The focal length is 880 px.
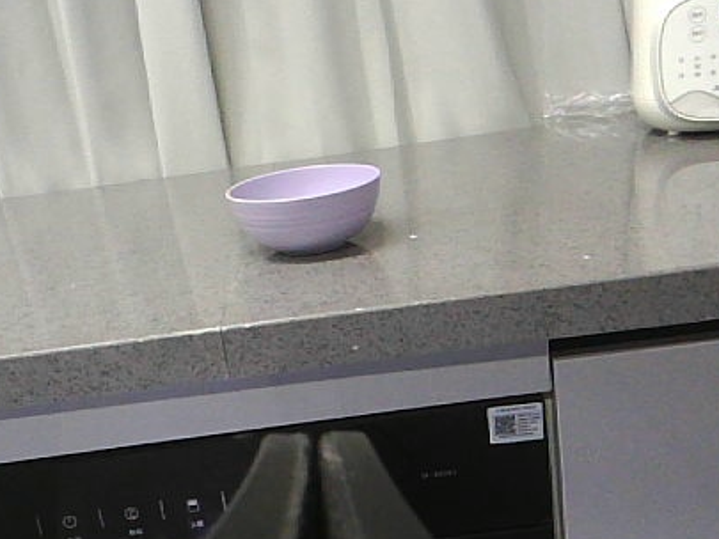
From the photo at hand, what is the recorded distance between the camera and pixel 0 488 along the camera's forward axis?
2.128 ft

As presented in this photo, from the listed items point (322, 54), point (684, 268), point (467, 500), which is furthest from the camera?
point (322, 54)

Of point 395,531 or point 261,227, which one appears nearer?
point 395,531

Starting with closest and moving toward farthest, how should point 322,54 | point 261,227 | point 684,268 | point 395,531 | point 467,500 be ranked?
point 395,531, point 684,268, point 467,500, point 261,227, point 322,54

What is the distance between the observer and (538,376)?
2.097 feet

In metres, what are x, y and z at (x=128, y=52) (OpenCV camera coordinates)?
(-0.308, -0.290, 1.175)

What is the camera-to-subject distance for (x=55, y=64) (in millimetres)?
1182

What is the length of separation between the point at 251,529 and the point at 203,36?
1134 mm

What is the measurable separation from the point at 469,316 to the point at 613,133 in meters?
0.563

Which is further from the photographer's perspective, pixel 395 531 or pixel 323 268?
pixel 323 268

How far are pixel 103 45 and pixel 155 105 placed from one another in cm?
10.1

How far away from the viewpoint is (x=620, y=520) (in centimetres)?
67.5

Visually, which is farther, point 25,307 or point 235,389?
point 25,307

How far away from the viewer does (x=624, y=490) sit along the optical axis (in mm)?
666

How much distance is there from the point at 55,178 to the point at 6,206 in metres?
0.091

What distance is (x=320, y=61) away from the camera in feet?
3.886

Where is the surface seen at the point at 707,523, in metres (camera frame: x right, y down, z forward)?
(0.259, 0.190, 0.677)

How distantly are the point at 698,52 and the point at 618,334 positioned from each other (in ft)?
1.444

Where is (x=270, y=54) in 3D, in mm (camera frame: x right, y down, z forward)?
(-119, -290, 1189)

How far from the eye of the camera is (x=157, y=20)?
1.150 meters

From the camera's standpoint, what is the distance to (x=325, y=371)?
62.3cm

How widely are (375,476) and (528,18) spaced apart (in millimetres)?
1175

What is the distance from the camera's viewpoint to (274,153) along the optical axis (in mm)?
1219
